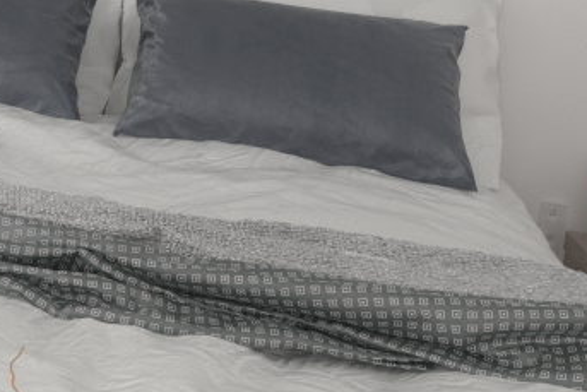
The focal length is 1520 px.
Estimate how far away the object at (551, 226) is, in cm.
412.6
